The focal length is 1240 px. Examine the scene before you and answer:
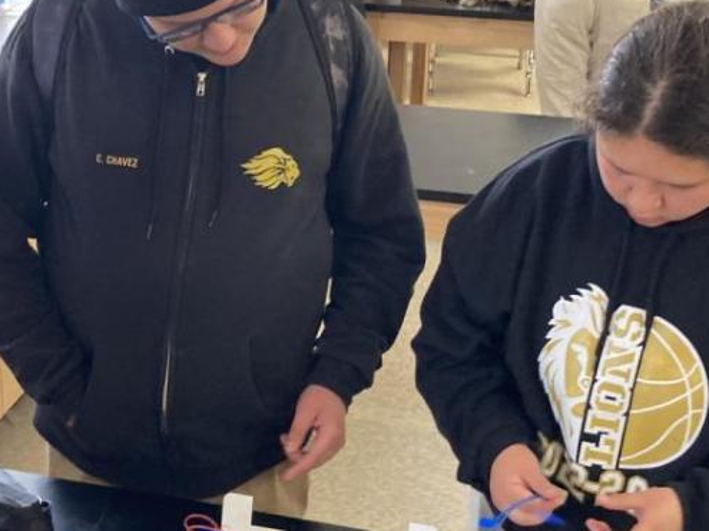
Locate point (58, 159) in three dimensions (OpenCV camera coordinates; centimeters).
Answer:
(-36, -13, 147)

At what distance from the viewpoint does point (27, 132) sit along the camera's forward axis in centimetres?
148

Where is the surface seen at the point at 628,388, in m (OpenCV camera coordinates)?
(0.29, 0.13, 1.38)

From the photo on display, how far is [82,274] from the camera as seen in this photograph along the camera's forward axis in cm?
149

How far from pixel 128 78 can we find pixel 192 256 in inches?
8.8

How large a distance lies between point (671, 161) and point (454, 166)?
1394 millimetres

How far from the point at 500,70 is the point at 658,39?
510cm

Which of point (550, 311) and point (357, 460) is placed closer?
point (550, 311)

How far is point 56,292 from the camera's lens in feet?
5.03

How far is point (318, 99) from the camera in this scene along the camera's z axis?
59.1 inches

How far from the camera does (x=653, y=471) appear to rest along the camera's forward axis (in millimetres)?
1397

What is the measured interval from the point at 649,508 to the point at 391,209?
0.52 metres

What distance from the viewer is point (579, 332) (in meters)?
1.40

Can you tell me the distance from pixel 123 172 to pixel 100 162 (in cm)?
3

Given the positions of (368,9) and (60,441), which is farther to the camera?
(368,9)

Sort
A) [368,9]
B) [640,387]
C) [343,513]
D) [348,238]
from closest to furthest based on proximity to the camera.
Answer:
[640,387], [348,238], [343,513], [368,9]

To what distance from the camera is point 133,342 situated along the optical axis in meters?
1.48

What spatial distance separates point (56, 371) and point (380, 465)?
1604 mm

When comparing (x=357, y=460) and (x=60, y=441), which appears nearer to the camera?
(x=60, y=441)

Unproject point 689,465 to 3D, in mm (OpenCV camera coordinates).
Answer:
(360, 218, 1387)

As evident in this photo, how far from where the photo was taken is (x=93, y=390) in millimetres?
1512

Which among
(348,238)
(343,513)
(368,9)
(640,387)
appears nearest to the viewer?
(640,387)

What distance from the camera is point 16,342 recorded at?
4.96ft
